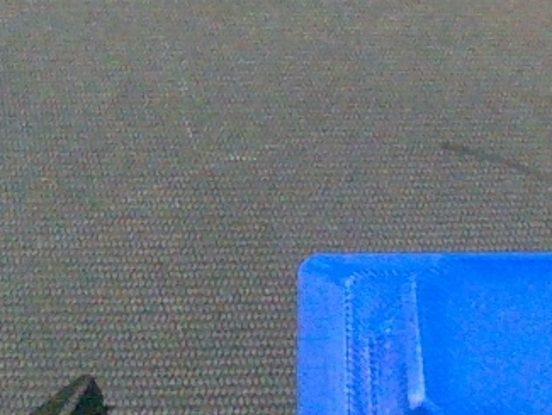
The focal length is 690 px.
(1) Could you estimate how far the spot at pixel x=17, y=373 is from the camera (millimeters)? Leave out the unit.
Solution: 168
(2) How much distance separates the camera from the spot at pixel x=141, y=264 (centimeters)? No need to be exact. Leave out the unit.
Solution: 19
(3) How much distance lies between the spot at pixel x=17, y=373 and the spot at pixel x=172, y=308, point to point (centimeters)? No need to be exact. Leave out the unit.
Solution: 4
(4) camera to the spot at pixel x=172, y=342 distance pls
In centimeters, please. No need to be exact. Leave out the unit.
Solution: 17
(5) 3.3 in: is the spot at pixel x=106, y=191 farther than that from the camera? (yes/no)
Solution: yes
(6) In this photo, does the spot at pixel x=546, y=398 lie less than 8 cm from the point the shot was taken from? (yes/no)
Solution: yes
